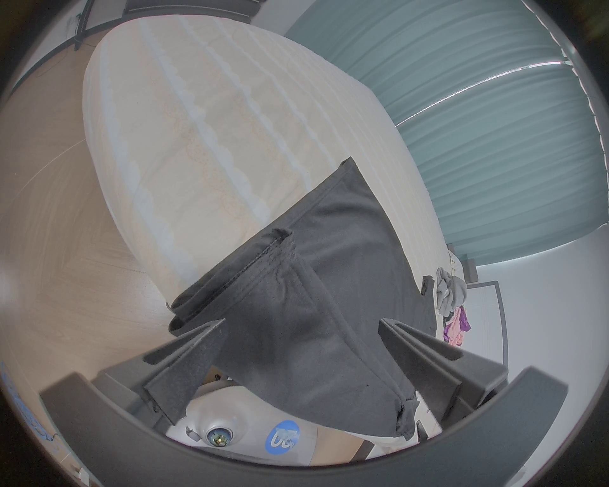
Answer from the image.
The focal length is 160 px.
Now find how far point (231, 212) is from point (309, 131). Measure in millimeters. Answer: 182 mm
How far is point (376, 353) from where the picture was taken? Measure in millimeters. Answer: 198 mm
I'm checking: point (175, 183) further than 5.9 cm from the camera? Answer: yes
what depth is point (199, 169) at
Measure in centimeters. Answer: 11.4 cm
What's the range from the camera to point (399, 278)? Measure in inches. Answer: 11.4 in
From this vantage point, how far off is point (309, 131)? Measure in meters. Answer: 0.218 m
